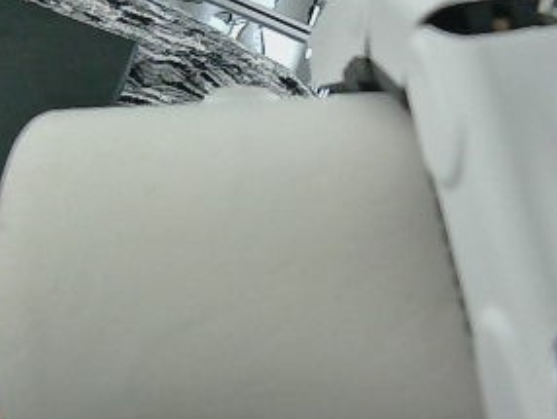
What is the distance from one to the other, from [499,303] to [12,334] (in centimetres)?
5.7

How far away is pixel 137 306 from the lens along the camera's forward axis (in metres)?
0.106

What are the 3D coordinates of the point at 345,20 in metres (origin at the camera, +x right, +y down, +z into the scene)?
(0.010, -0.027, 0.129)

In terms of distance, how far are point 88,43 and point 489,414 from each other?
52.6cm

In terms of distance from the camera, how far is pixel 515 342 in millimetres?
92

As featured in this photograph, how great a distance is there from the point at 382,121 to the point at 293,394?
0.116ft

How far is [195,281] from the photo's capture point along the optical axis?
4.15 inches

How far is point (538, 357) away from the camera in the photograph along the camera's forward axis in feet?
0.296

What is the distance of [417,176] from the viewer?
0.353 feet

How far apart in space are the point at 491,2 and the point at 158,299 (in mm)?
53

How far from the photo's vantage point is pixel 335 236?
105 mm

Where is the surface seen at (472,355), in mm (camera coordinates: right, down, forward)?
(21, 16, 101)

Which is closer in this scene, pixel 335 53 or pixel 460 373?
pixel 460 373

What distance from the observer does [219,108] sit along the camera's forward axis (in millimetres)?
119

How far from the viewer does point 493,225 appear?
0.313 feet

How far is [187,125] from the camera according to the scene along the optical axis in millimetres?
117

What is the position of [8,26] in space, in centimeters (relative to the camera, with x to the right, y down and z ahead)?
(-17.7, -12.0, 58.4)

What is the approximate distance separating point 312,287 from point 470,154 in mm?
23

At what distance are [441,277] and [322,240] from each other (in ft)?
0.046

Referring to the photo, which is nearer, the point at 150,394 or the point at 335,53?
the point at 150,394

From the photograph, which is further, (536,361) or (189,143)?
(189,143)
